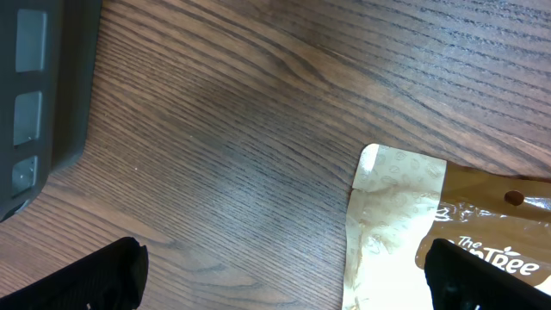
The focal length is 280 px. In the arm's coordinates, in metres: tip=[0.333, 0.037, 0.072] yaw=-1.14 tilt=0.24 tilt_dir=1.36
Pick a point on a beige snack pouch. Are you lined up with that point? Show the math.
Beige snack pouch: pixel (424, 199)
Spot straight below the gripper: (300, 170)
Gap right in the image: about 0.071 m
Gap up in the image: about -0.010 m
Image right, in the arm's axes = (cos(yaw), sin(yaw)) = (cos(-1.14), sin(-1.14)) = (0.418, -0.909)
Image up, in the arm's axes = (-sin(yaw), cos(yaw)) = (0.909, 0.418)
Move = gap right * image right + gap up * image up = 0.071 * (0.418, -0.909) + (-0.010) * (0.909, 0.418) = (0.021, -0.069) m
Goal = tip + move = (0.333, 0.037) + (0.021, -0.069) = (0.354, -0.032) m
Length of the move = sqrt(0.021^2 + (-0.069)^2) = 0.072 m
Lined up (within 0.02 m)? 0.072 >= 0.02, so no
